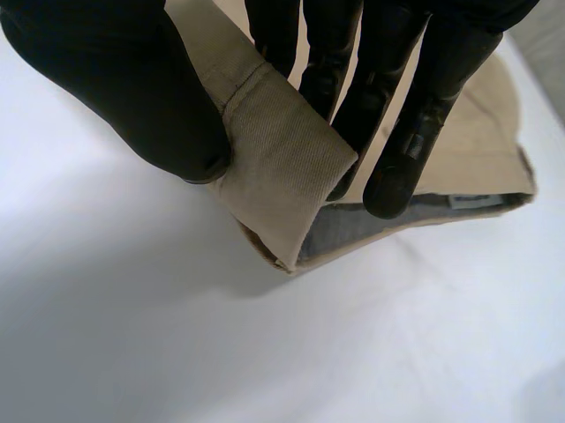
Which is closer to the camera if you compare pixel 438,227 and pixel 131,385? pixel 131,385
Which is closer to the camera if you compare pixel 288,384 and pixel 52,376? pixel 52,376
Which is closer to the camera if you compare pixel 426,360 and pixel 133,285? pixel 133,285
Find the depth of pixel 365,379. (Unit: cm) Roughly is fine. 20
